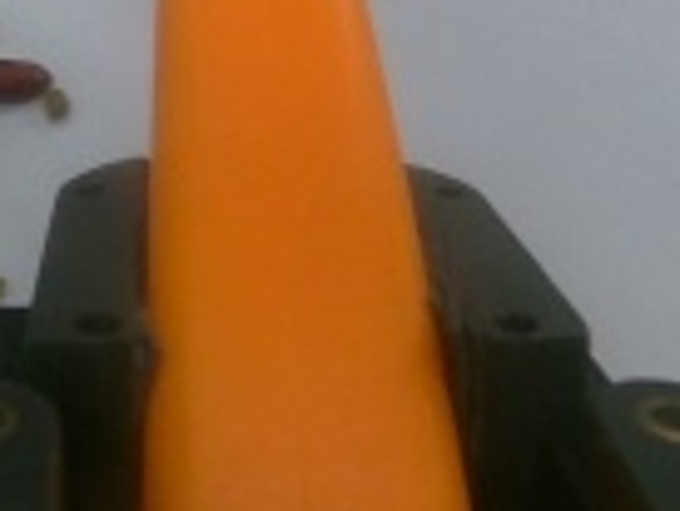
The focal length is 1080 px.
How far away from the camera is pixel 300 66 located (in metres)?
0.083

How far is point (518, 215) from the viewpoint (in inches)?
7.65

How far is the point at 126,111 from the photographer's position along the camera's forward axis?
189 millimetres

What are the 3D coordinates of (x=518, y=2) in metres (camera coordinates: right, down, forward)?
(0.037, -0.054, 0.235)

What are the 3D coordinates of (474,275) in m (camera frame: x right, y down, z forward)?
(0.010, 0.001, 0.087)

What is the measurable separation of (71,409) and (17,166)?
109 mm

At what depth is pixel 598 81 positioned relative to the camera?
223 millimetres

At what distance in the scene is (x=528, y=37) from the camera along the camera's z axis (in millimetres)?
228

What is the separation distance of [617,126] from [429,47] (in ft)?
0.127

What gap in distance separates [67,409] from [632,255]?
0.448 feet

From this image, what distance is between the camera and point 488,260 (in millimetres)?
90

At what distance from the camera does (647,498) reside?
6.7cm

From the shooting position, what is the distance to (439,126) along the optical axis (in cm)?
20.5

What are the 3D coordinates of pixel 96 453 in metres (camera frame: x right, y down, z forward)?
(-0.017, 0.014, 0.076)

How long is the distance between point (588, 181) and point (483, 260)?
0.392 feet

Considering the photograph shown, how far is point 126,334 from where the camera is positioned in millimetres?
76
